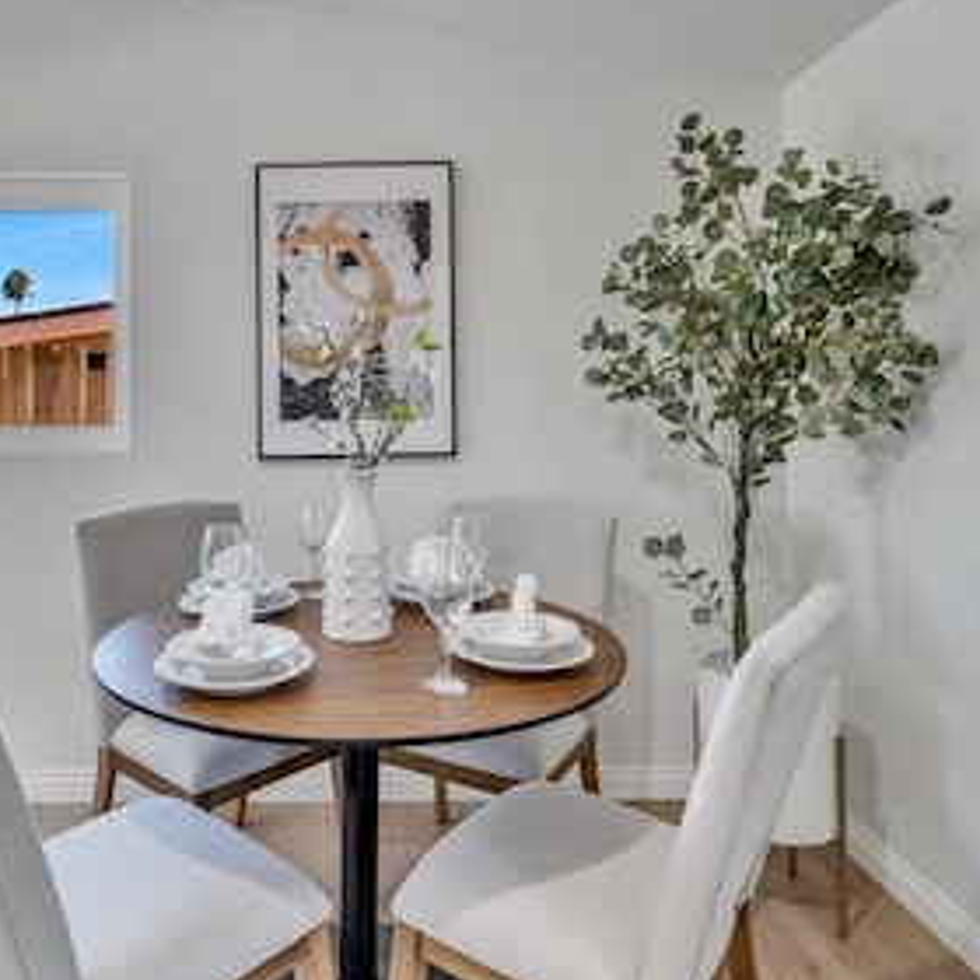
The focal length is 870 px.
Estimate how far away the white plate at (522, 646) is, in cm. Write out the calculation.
Endpoints: (456, 632), (581, 639)
Real size ≈ 23.9 cm
Apparent size = √((581 - 456)² + (639 - 632)²) = 125 px
Depth = focal length · real size / apparent size = 870 · 23.9 / 125 = 166.3 cm
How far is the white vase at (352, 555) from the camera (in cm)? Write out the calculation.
Endpoints: (357, 467), (356, 643)
Real size ≈ 34.9 cm
Apparent size = √((357 - 356)² + (643 - 467)²) = 176 px
Depth = focal length · real size / apparent size = 870 · 34.9 / 176 = 172.5 cm
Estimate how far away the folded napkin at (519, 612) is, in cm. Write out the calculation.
Endpoints: (531, 571), (515, 644)
Real size ≈ 14.5 cm
Apparent size = √((531 - 515)² + (644 - 571)²) = 75 px
Depth = focal length · real size / apparent size = 870 · 14.5 / 75 = 168.2 cm
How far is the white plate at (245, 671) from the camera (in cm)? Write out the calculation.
Endpoints: (154, 670), (316, 657)
Real size ≈ 27.5 cm
Apparent size = √((316 - 154)² + (670 - 657)²) = 163 px
Depth = focal length · real size / apparent size = 870 · 27.5 / 163 = 146.8 cm
